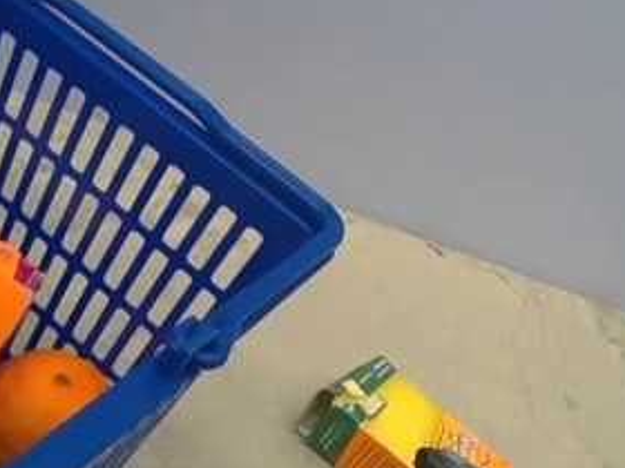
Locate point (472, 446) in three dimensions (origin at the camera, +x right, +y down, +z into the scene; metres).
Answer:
(0.106, 0.143, 0.586)

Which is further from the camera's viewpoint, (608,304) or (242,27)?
(608,304)

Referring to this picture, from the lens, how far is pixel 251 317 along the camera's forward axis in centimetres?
32.6

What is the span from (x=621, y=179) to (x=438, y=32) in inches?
9.73

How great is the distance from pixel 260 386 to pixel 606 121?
423mm

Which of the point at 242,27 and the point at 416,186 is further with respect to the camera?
the point at 416,186

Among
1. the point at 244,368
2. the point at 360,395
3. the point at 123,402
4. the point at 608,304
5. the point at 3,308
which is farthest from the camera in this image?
the point at 608,304

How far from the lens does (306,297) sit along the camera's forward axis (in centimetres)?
71.1

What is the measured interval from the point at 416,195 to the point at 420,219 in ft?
0.102

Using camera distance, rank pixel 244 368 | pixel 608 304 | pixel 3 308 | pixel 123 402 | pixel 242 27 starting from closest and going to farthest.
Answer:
pixel 123 402, pixel 3 308, pixel 244 368, pixel 242 27, pixel 608 304

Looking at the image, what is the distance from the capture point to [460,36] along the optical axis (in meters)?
0.757

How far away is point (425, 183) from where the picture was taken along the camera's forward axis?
0.844 meters

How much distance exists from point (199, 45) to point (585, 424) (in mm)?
460

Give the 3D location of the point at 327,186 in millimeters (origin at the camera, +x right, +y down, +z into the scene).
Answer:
(12, -44, 833)

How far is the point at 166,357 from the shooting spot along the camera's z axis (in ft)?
0.946

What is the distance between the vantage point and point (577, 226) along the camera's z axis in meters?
0.895

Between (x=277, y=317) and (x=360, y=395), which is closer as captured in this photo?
(x=360, y=395)

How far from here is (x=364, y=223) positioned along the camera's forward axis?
2.780ft

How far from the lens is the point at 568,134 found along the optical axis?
828 millimetres

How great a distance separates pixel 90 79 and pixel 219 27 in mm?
318

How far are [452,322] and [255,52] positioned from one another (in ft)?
0.950

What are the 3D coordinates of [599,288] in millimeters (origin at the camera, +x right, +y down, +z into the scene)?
(298, 59, 951)

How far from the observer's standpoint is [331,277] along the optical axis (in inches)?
29.45
